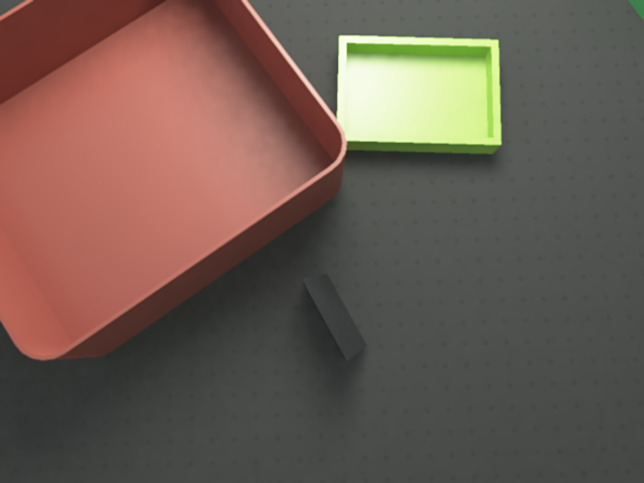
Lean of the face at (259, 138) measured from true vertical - 90°
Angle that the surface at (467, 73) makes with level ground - 0°
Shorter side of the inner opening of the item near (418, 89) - 0.079 meters
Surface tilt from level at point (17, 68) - 90°
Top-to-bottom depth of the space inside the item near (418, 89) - 0.017 meters
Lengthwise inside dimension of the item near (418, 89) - 0.119 meters
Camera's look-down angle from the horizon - 80°
